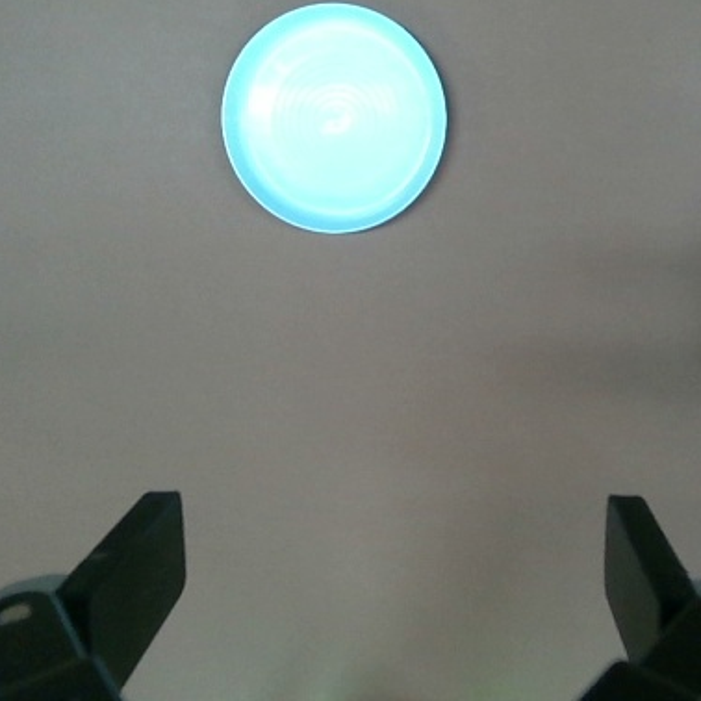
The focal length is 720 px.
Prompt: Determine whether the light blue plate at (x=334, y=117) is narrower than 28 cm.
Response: yes

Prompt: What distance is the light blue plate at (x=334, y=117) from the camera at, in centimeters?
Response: 59.7 cm

